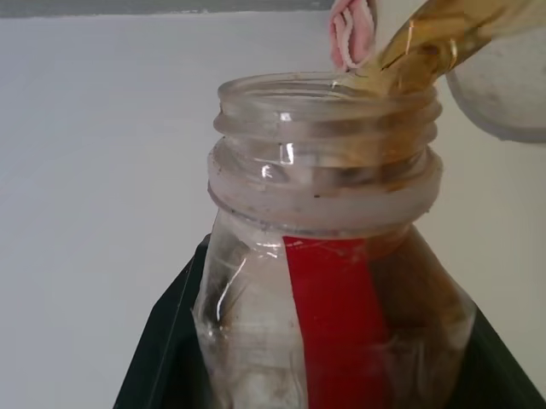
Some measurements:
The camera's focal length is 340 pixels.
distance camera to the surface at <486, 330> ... 7 centimetres
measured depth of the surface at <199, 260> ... 8 centimetres
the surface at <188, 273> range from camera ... 7 centimetres
